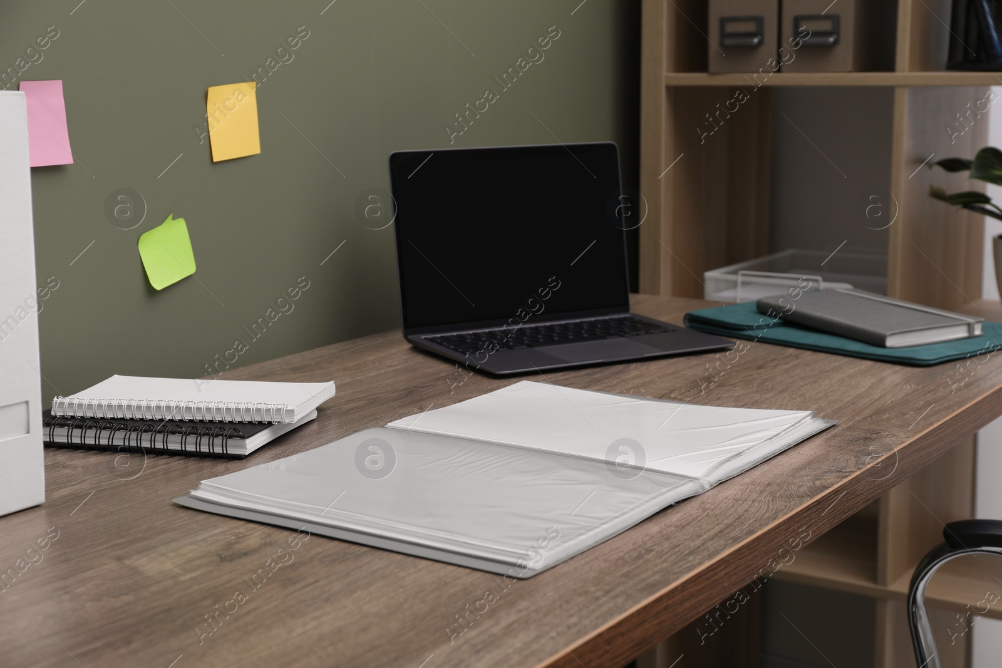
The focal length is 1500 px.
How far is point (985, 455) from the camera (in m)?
1.798
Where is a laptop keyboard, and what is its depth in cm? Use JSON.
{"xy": [550, 334], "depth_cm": 138.5}
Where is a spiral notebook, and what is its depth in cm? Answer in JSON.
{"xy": [195, 400], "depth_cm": 110.0}
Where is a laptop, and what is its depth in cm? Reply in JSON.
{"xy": [522, 260], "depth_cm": 143.1}
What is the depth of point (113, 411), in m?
1.098
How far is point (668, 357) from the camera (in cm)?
132.1
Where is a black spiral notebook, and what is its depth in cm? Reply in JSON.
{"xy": [163, 435], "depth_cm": 107.0}
